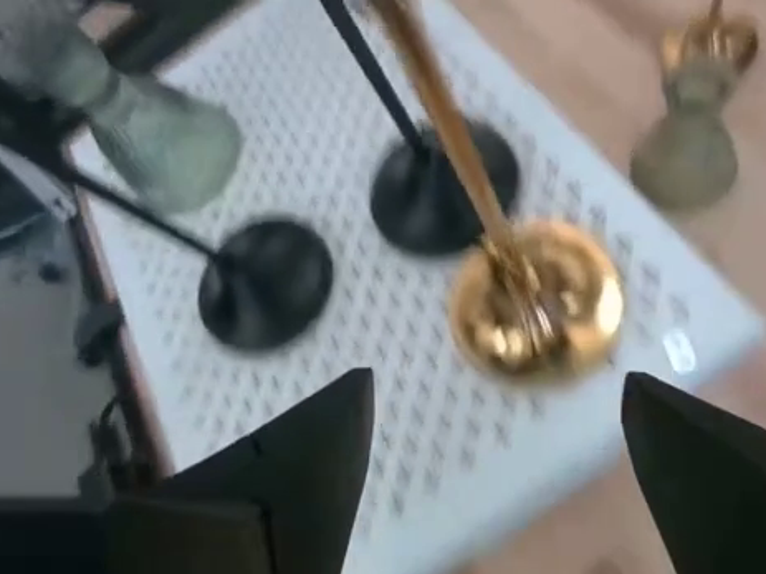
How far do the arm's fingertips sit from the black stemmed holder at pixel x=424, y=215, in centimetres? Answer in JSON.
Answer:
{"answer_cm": 12.9}
